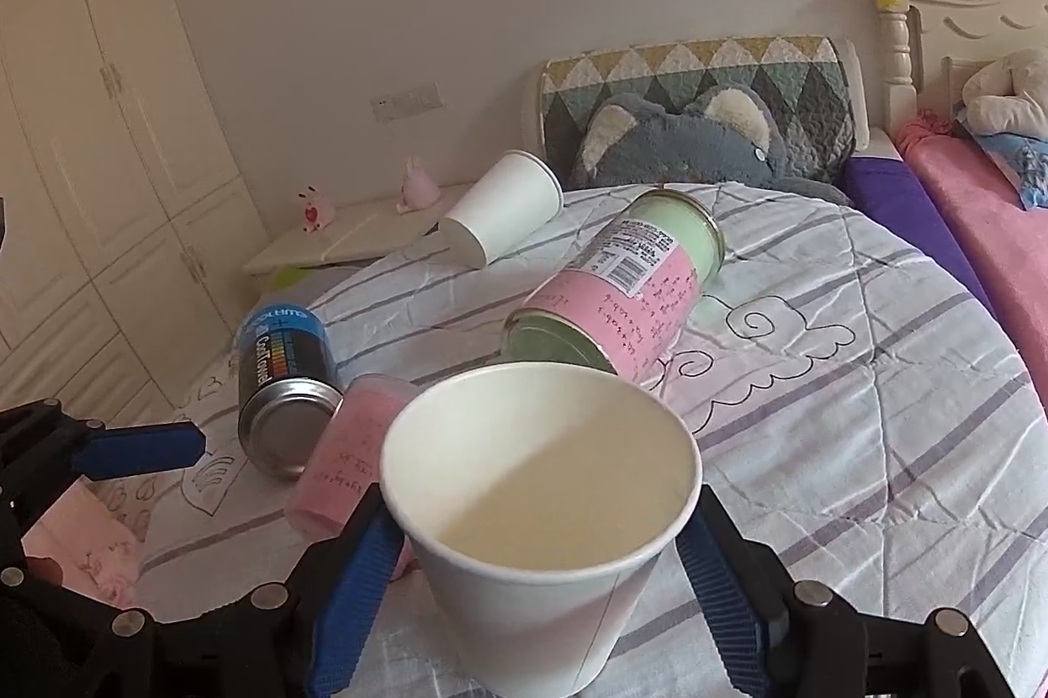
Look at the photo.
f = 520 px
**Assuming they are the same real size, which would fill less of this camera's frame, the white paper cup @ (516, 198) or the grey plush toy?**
the grey plush toy

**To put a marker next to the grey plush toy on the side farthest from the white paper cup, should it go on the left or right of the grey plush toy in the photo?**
right

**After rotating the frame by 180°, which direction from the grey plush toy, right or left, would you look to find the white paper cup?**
right

